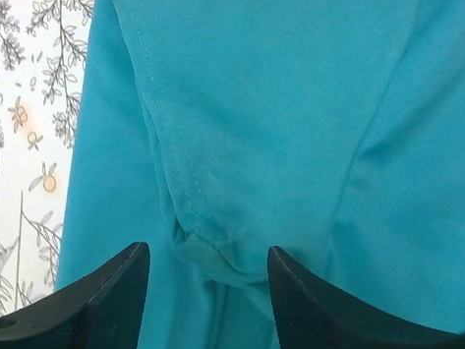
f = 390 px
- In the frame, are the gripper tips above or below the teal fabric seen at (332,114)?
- below
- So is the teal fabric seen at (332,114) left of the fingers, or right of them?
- right
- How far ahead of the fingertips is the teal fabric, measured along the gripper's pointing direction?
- ~5.7 cm
